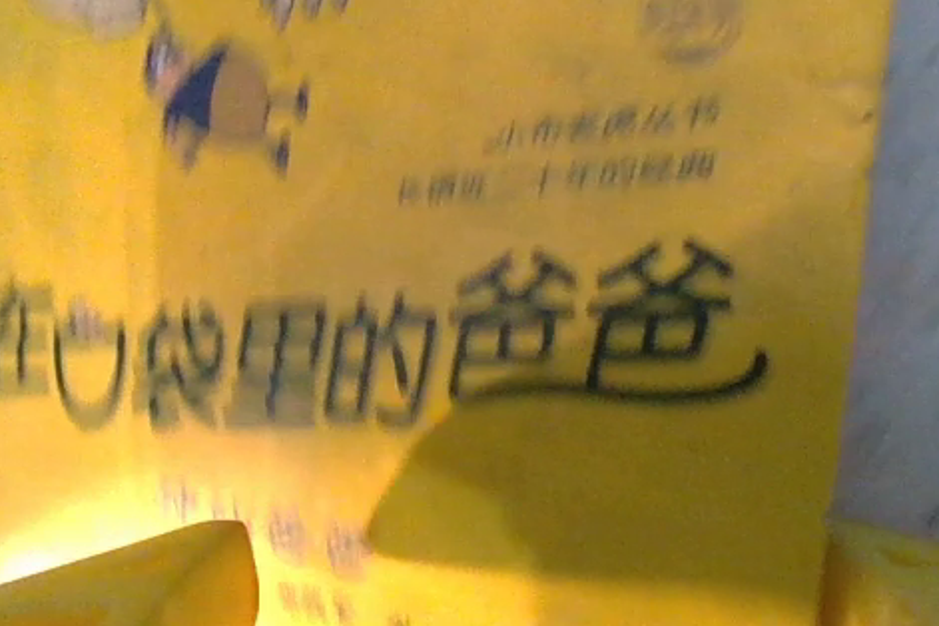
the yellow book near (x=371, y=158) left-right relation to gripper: Left
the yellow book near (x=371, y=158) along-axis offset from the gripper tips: 0.8 inches
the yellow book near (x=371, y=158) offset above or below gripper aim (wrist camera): Up 1.7 inches
